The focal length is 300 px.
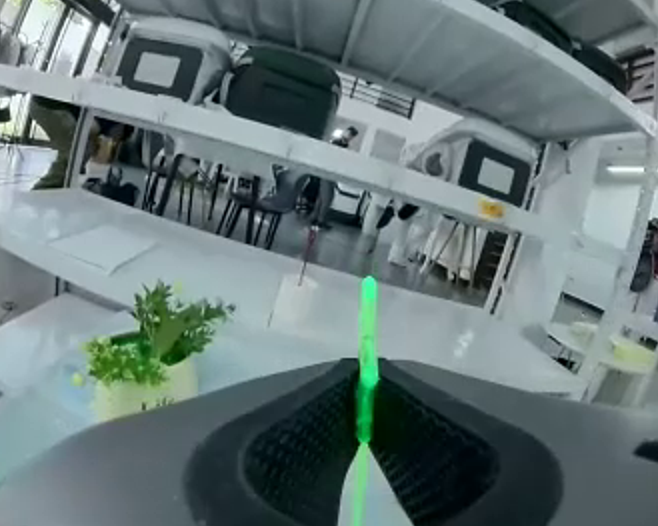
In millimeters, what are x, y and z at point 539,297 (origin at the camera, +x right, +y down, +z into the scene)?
(942, 186, 1199)

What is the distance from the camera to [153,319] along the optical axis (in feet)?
0.972

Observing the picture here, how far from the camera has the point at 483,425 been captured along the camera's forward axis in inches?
2.62

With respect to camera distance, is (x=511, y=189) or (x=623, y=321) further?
(x=623, y=321)

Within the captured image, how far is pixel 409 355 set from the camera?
0.703 m

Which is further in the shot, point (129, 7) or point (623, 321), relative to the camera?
point (623, 321)

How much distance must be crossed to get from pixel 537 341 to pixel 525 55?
40.84 inches

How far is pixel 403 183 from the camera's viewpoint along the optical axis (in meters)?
0.564

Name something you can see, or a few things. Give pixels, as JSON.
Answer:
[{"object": "green star stick", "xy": [365, 367]}]

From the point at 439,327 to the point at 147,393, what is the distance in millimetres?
861

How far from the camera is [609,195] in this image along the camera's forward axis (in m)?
3.483

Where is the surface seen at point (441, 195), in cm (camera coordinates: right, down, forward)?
(22.9, -13.6, 57.9)

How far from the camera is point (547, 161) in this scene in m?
1.113

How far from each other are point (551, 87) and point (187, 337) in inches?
40.46

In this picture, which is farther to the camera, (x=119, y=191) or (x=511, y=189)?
(x=119, y=191)

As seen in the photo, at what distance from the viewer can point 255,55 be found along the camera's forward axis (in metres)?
0.634

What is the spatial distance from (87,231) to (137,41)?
528 millimetres

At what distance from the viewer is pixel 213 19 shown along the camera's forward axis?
860 millimetres
